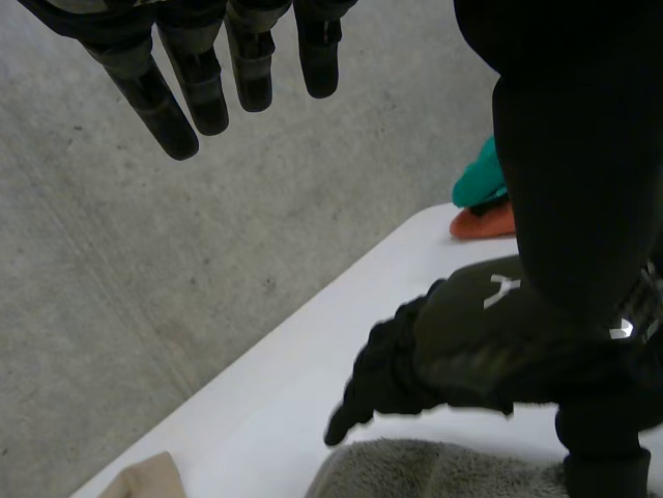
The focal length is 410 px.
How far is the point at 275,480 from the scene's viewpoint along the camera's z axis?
1.212 feet

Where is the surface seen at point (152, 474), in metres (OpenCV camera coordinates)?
(-0.205, 0.253, 0.459)

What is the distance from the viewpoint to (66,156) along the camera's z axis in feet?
1.83

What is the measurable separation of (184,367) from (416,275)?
392 millimetres

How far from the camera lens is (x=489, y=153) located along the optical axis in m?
0.57

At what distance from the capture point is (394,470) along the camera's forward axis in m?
0.27

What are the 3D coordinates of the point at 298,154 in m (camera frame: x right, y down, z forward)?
(-0.064, -0.186, 0.771)

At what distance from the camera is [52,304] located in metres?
0.54

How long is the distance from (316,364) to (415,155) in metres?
0.61

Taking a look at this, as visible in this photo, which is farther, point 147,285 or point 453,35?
point 453,35

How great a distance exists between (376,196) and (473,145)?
1.286 ft

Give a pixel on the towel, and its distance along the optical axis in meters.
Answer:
[435,468], 0.258 meters

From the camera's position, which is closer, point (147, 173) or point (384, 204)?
point (147, 173)

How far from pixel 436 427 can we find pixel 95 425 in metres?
0.49

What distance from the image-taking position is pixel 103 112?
1.914ft

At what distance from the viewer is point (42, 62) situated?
21.39 inches

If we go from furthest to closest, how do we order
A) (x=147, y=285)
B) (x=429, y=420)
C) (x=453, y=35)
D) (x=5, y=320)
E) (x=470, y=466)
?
(x=453, y=35) → (x=147, y=285) → (x=5, y=320) → (x=429, y=420) → (x=470, y=466)

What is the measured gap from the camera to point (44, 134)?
542mm
